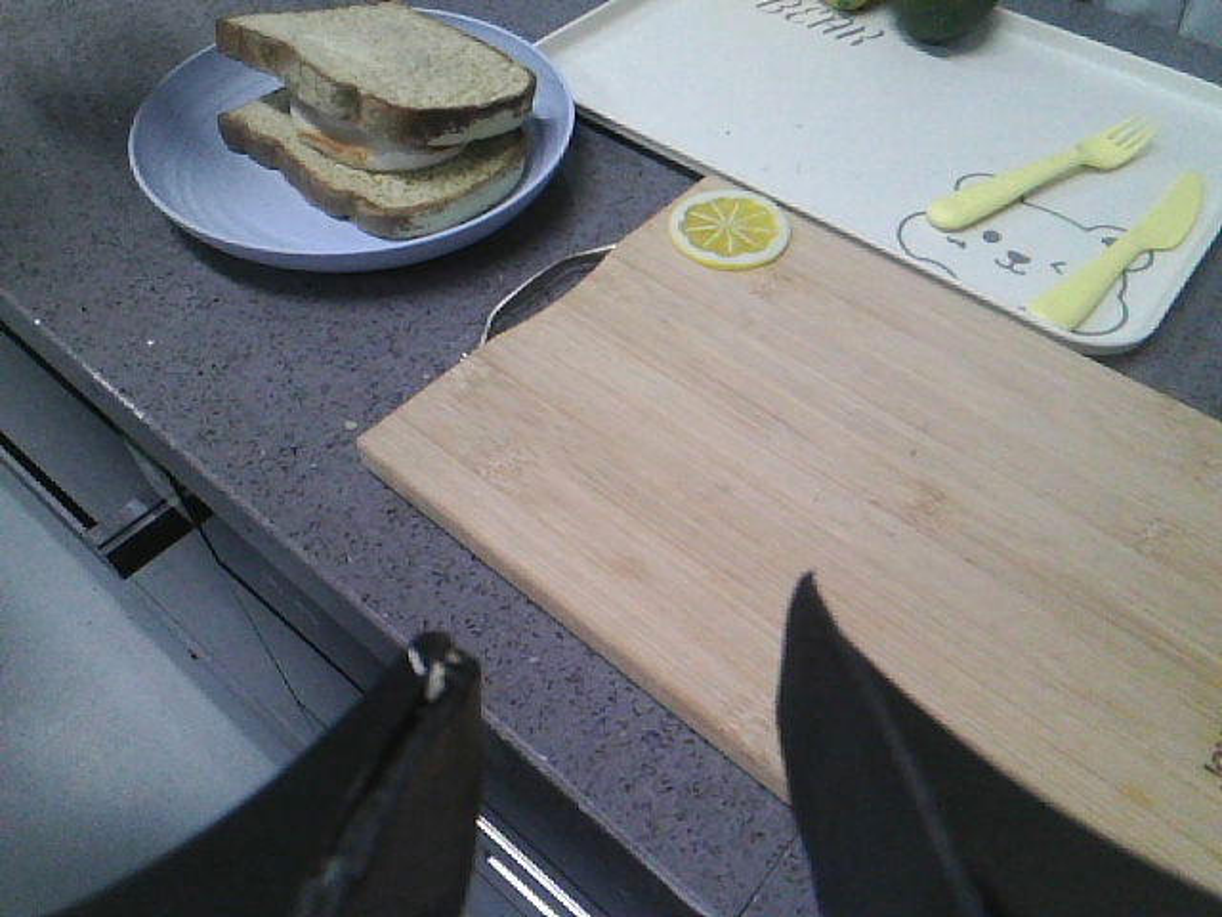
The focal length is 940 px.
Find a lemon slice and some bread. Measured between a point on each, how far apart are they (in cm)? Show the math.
Lemon slice: pixel (732, 230), depth: about 45.3 cm
Bread: pixel (392, 205), depth: about 45.5 cm
Difference in the image plane: about 16.4 cm
Depth difference = 45.5 - 45.3 = 0.2 cm
Total distance = sqrt(difference in the image plane^2 + depth difference^2) = sqrt(16.4^2 + 0.2^2) = 16.4 cm
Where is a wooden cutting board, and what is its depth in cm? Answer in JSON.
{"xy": [690, 438], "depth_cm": 37.6}
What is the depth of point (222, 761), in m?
1.12
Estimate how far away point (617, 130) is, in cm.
53.0
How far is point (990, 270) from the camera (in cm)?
46.4
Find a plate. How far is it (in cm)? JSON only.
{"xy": [231, 201], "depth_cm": 48.6}
